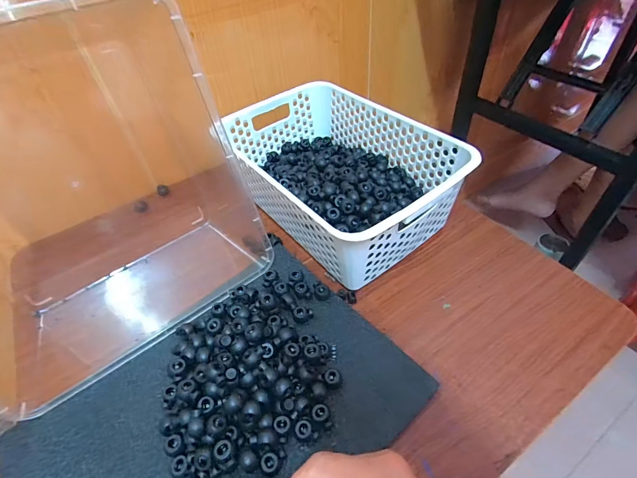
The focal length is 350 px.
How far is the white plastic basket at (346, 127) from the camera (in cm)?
47.0
